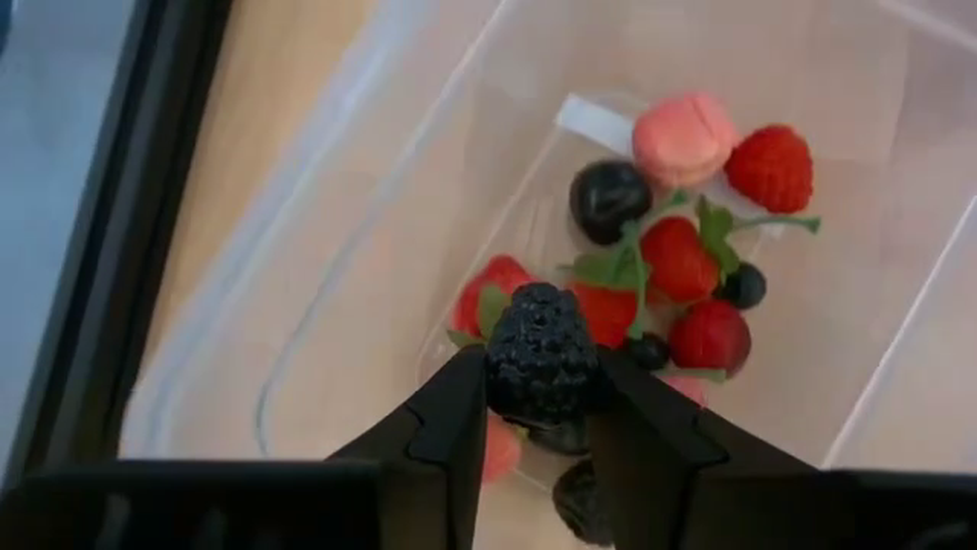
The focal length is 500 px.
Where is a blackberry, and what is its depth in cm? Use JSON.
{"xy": [538, 355], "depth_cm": 9.2}
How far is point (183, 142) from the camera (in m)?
0.188
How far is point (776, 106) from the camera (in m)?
0.173
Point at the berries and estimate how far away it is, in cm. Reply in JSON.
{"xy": [681, 262], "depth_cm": 14.4}
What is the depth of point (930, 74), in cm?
16.9
